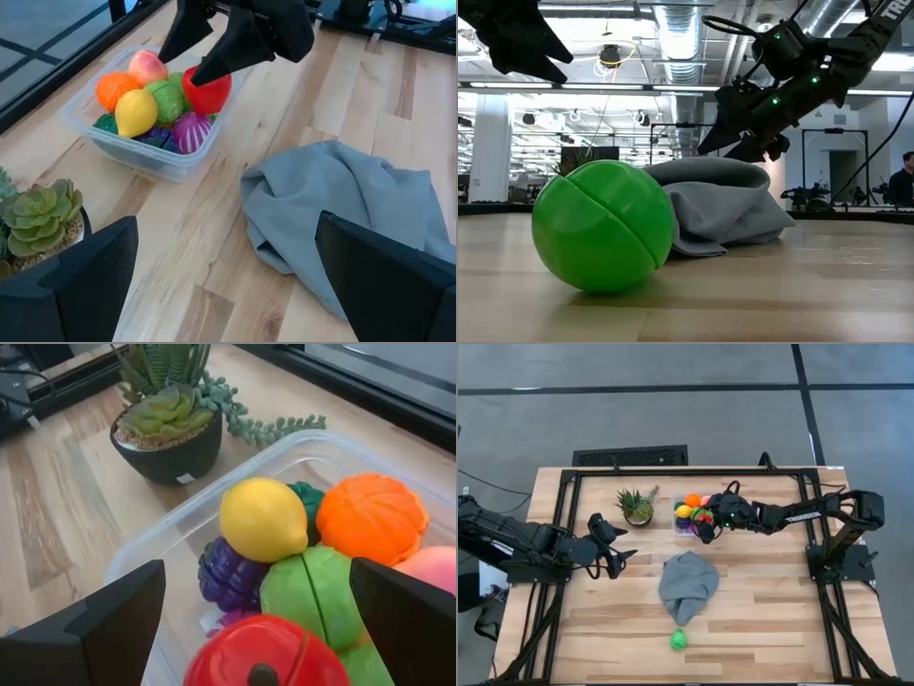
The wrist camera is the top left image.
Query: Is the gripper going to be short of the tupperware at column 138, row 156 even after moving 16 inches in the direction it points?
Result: No
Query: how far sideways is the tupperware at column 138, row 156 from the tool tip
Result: Left by 6.9 centimetres
